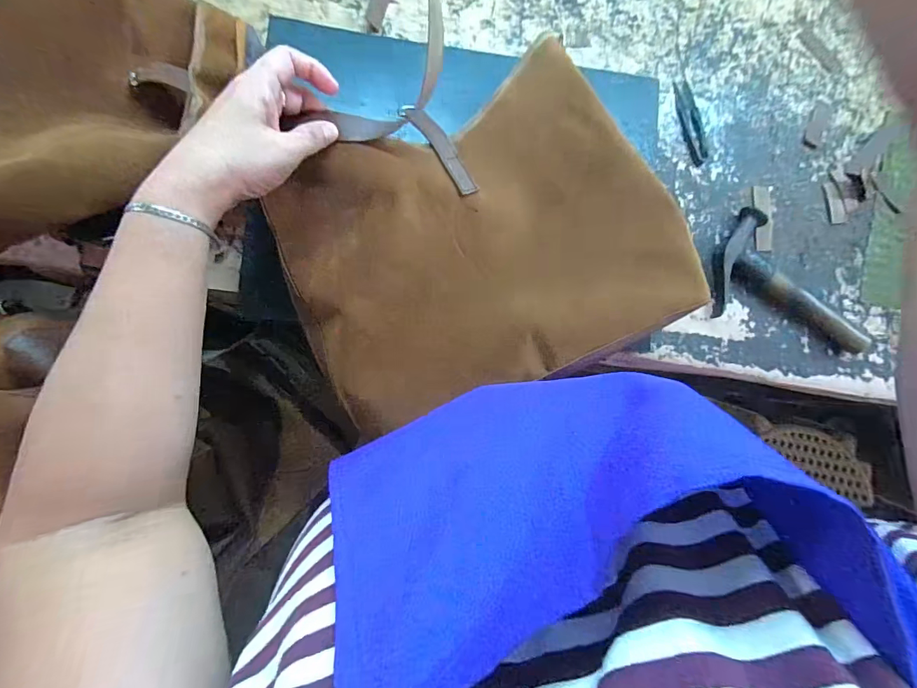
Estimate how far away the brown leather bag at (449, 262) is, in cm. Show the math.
Edges: (308, 341), (647, 166)
True size ≈ 32.7 cm
Size in pixels = √((647 − 308)² + (341 − 166)²) = 382 px
Focal length ≈ 430 px
Distance = focal length × true size ÷ size in pixels = 430 × 32.7 ÷ 382 = 36.8 cm
